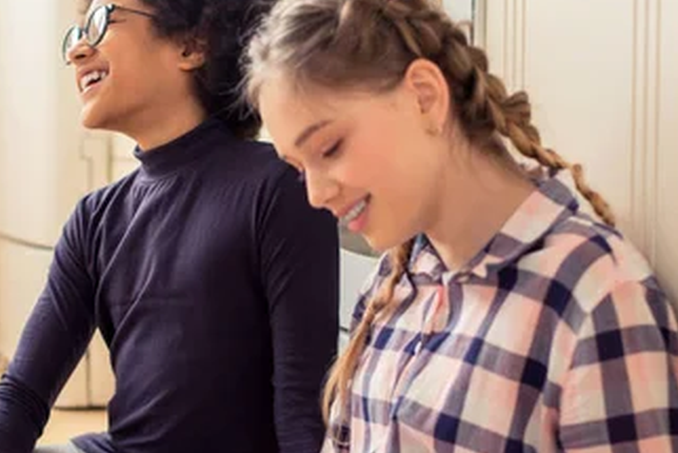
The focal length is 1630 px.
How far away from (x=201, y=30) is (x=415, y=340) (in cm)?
69

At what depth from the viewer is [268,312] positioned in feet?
6.36

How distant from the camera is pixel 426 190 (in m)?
1.46

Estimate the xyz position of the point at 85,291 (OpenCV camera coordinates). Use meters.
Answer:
(-0.33, 0.08, 2.09)

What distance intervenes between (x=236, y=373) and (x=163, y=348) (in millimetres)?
100

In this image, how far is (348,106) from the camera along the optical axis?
143 centimetres

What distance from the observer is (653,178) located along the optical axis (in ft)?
5.69

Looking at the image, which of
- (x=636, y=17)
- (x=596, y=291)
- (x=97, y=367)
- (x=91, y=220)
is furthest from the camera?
(x=97, y=367)

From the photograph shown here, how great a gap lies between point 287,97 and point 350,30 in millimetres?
82

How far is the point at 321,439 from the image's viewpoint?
1830mm

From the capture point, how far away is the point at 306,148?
1452mm

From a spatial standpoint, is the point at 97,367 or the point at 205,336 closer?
the point at 205,336

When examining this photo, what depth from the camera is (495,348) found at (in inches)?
54.7

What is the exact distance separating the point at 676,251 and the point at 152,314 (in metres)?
0.65

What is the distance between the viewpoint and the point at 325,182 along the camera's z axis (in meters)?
1.45

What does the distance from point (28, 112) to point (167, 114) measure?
6.43ft

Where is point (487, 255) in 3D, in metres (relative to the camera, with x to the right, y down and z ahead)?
(0.13, 0.03, 1.42)

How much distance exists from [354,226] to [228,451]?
1.83ft

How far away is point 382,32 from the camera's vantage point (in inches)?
57.3

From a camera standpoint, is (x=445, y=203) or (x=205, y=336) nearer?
(x=445, y=203)

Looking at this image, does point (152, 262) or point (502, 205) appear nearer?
point (502, 205)

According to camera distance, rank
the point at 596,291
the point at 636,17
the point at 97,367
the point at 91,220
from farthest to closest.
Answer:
1. the point at 97,367
2. the point at 91,220
3. the point at 636,17
4. the point at 596,291

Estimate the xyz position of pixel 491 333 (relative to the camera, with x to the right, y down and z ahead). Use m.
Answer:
(0.13, 0.09, 1.40)
